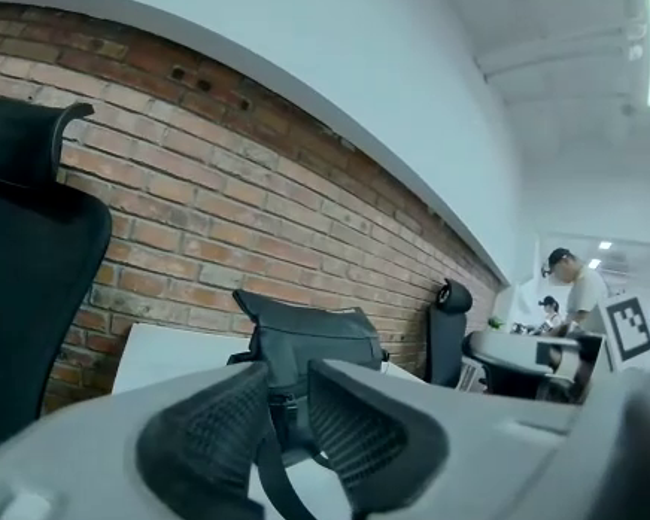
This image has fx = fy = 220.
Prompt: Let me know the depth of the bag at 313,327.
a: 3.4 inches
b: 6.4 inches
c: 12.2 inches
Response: c: 12.2 inches

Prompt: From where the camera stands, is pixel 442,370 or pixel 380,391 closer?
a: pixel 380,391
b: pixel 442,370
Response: a: pixel 380,391

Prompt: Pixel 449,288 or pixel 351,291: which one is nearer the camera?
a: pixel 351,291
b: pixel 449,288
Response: a: pixel 351,291

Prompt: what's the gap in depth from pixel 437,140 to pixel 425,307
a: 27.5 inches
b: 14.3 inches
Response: b: 14.3 inches

